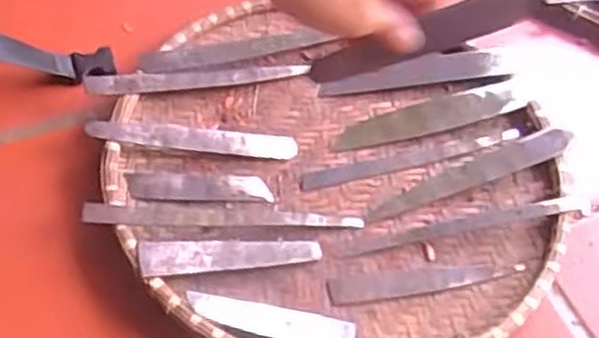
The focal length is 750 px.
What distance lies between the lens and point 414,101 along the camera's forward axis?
2.027 ft

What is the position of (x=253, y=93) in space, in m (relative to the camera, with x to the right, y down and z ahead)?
(-0.039, -0.064, 0.619)

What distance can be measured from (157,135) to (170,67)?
0.215 feet

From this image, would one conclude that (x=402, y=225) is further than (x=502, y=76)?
No

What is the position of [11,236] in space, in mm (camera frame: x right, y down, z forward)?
(-210, 47, 546)

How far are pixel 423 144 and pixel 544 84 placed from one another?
0.121 m

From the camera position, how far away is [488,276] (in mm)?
540

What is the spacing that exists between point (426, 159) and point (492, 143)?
0.183 ft

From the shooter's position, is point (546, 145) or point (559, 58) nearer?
point (546, 145)

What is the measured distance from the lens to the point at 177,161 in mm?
575

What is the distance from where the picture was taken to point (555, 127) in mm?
601

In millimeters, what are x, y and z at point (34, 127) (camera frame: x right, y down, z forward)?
(-210, -33, 585)

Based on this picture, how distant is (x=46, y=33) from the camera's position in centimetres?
65.6

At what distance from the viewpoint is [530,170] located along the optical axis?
58.2 cm

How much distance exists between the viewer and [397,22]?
1.328 ft

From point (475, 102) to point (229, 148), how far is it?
205mm

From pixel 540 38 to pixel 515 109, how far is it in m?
0.103

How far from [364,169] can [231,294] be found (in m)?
0.147

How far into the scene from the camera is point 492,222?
0.560 m

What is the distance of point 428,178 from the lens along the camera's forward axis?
1.912 ft
